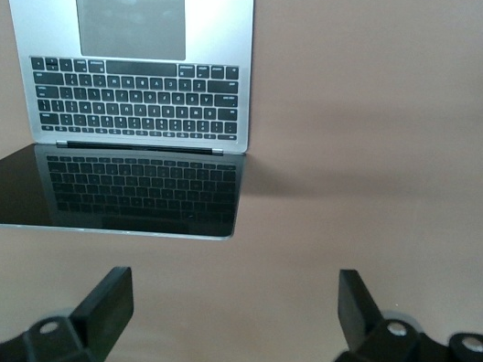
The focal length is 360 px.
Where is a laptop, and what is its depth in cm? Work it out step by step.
Location: (136, 71)
Edges: (27, 101), (248, 115)
Span in pixels = √((248 - 27)² + (115 - 101)²) = 221 px
Real span ≈ 30.3 cm
Distance = focal length · real span / span in pixels = 360 · 30.3 / 221 = 49.4 cm
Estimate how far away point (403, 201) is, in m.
0.528
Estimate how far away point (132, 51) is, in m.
0.456
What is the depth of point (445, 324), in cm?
60.1
